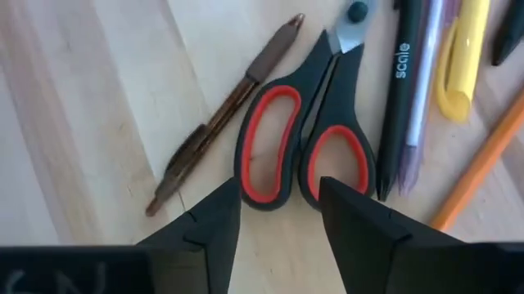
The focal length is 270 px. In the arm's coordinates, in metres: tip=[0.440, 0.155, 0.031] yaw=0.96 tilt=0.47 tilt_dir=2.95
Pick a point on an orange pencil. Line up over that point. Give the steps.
Orange pencil: pixel (486, 158)
Spot straight below the gripper: (291, 188)
Offset right in the picture ~ 0.093 m
Offset up in the picture ~ 0.015 m
Picture right, in the arm's axes = (cos(yaw), sin(yaw)) = (cos(0.96), sin(0.96)) = (0.574, 0.819)
Picture up, in the arm's axes = (-sin(yaw), cos(yaw)) = (-0.819, 0.574)
Move = offset right * picture right + offset up * picture up = 0.093 * (0.574, 0.819) + 0.015 * (-0.819, 0.574) = (0.041, 0.085) m
Target = tip + move = (0.440, 0.155) + (0.041, 0.085) = (0.481, 0.240) m
Distance to move = sqrt(0.041**2 + 0.085**2) = 0.094 m
Lined up to begin with (within 0.02 m)? 0.094 >= 0.02, so no
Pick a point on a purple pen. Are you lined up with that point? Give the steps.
Purple pen: pixel (413, 147)
Spot straight below the gripper: (291, 188)
Offset right in the picture ~ 0.059 m
Offset up in the picture ~ 0.020 m
Picture right, in the arm's axes = (cos(yaw), sin(yaw)) = (cos(0.96), sin(0.96)) = (0.574, 0.819)
Picture up, in the arm's axes = (-sin(yaw), cos(yaw)) = (-0.819, 0.574)
Move = offset right * picture right + offset up * picture up = 0.059 * (0.574, 0.819) + 0.020 * (-0.819, 0.574) = (0.017, 0.060) m
Target = tip + move = (0.440, 0.155) + (0.017, 0.060) = (0.457, 0.215) m
Distance to move = sqrt(0.017**2 + 0.060**2) = 0.062 m
Lined up (within 0.02 m)? 0.062 >= 0.02, so no
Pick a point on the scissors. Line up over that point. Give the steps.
Scissors: pixel (339, 46)
Spot straight below the gripper: (291, 188)
Offset right in the picture ~ 0.025 m
Offset up in the picture ~ 0.075 m
Picture right, in the arm's axes = (cos(yaw), sin(yaw)) = (cos(0.96), sin(0.96)) = (0.574, 0.819)
Picture up, in the arm's axes = (-sin(yaw), cos(yaw)) = (-0.819, 0.574)
Move = offset right * picture right + offset up * picture up = 0.025 * (0.574, 0.819) + 0.075 * (-0.819, 0.574) = (-0.047, 0.064) m
Target = tip + move = (0.440, 0.155) + (-0.047, 0.064) = (0.393, 0.219) m
Distance to move = sqrt((-0.047)**2 + 0.064**2) = 0.079 m
Lined up to begin with (within 0.02 m)? 0.079 >= 0.02, so no
